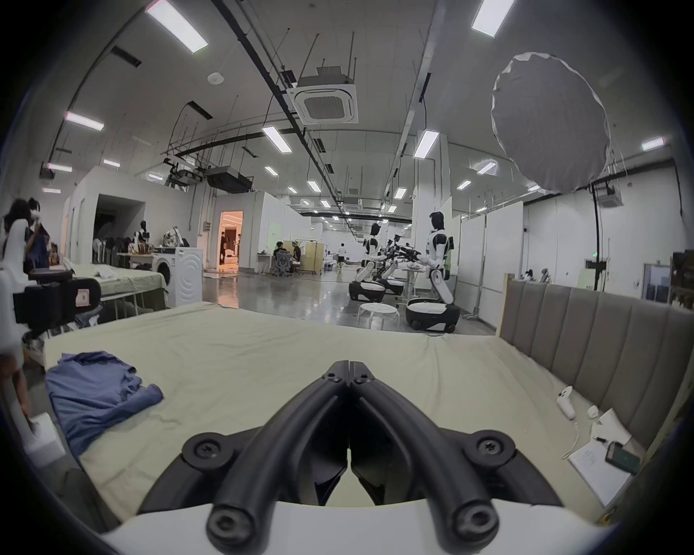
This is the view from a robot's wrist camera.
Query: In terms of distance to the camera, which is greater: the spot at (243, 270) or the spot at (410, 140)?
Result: the spot at (243, 270)
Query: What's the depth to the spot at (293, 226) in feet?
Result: 28.0 feet
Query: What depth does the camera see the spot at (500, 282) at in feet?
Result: 8.0 feet
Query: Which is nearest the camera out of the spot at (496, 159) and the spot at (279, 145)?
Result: the spot at (279, 145)
